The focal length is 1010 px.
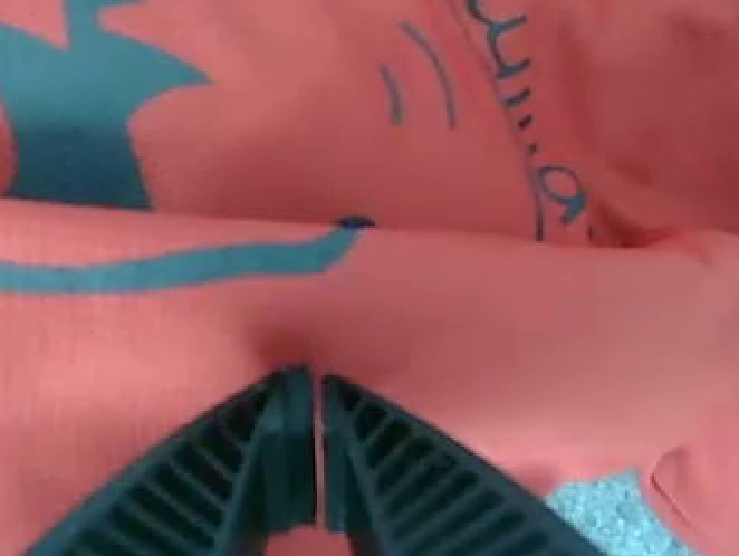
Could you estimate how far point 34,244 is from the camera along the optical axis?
11.8 centimetres

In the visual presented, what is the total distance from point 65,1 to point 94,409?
5.7cm

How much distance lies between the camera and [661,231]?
0.720 ft

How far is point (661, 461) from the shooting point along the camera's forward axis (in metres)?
0.230

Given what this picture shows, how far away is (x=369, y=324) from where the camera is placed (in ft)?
0.443

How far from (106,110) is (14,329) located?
3.6cm

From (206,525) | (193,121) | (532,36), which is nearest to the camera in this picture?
(206,525)

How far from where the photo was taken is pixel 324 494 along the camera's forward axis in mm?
122

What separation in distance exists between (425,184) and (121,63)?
0.056 metres

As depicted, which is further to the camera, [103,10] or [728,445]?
[728,445]

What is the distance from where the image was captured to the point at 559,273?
15.0cm

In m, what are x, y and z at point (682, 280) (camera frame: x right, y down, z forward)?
(0.053, 0.000, 0.175)

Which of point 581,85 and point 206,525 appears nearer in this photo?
point 206,525

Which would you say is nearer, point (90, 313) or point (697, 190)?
point (90, 313)

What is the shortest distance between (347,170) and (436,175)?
0.020 meters

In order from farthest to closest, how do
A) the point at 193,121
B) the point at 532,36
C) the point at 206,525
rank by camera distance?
the point at 532,36
the point at 193,121
the point at 206,525

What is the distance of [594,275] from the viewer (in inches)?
6.12

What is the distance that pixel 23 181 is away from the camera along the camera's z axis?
13.6 cm

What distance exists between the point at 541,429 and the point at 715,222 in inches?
3.30

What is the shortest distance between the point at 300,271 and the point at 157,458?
3.2 centimetres

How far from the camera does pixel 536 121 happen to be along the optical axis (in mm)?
218

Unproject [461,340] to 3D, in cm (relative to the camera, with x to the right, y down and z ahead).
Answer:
(1.3, 0.9, 14.4)

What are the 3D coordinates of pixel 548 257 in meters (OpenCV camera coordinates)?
(0.026, -0.003, 0.149)
